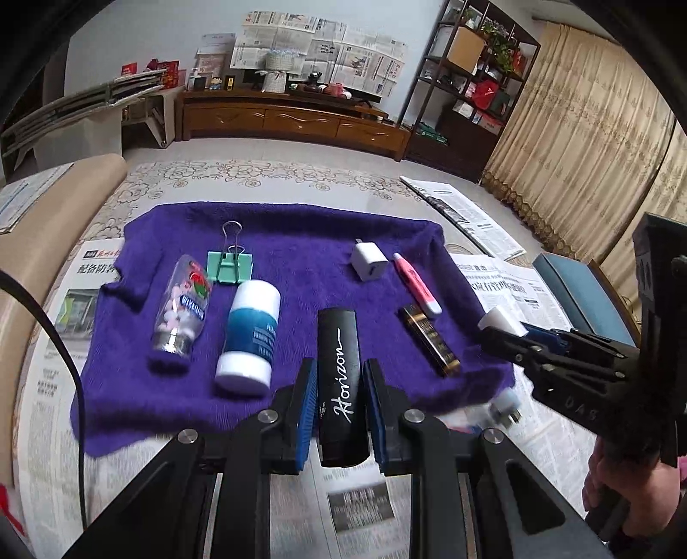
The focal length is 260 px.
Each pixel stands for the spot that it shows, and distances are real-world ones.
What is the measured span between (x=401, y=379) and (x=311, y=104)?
201.4 centimetres

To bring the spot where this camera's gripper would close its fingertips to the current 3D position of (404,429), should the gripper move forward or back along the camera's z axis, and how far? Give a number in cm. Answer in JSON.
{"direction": "back", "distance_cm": 5.8}

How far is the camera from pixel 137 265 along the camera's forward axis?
0.17 metres

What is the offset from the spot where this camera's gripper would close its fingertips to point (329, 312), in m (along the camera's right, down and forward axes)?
(-0.004, -0.028, 0.003)

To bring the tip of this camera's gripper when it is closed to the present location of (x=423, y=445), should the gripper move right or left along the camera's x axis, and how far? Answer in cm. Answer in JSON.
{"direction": "right", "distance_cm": 2.4}

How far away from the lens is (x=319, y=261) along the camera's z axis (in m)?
0.27

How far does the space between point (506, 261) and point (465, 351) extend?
28.0 centimetres

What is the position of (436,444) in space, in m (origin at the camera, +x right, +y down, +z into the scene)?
(0.027, 0.041, 0.063)

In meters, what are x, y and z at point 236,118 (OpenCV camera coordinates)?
(-0.727, -1.279, 1.440)

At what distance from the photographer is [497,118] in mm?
1780

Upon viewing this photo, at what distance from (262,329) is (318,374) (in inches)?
2.45

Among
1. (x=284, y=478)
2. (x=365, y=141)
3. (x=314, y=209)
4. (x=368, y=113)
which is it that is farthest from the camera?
(x=365, y=141)

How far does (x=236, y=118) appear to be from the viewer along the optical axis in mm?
1444

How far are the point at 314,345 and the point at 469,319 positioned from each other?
158mm

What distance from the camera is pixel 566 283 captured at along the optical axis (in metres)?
0.65

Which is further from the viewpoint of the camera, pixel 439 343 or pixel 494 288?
pixel 494 288

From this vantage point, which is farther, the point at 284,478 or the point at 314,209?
the point at 314,209

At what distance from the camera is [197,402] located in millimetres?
122

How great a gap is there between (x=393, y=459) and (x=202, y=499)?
2.18 inches

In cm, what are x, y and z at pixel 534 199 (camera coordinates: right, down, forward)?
(182.9, -93.1, 184.0)

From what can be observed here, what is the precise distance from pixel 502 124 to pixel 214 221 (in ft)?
9.54

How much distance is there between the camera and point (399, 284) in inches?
10.80

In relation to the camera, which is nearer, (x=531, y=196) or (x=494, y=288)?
(x=494, y=288)

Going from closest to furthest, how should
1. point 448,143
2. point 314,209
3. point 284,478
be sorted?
point 284,478
point 314,209
point 448,143

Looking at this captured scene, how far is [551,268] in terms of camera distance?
0.69 meters

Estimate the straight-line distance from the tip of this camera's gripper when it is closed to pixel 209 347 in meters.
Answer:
0.11

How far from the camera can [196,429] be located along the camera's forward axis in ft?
0.40
